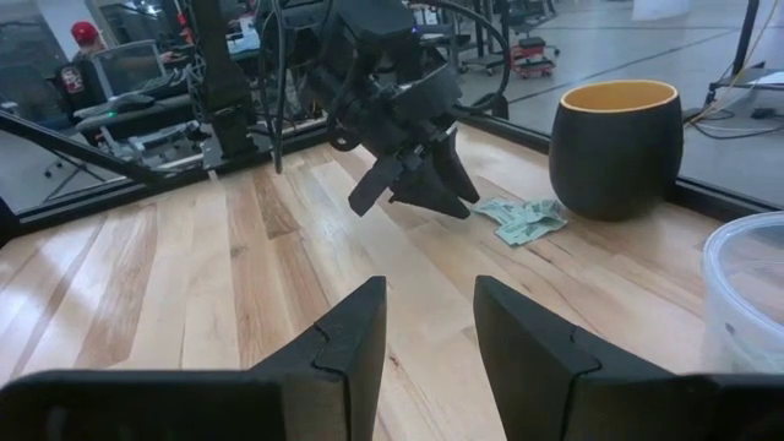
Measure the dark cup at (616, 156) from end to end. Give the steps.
Physical span ≈ 12.8 cm
Edge pixels: (616, 81), (616, 219)
Span in the image = 219 − 81 = 138 px
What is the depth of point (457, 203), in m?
0.387
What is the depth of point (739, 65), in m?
2.559
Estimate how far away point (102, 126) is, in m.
1.046
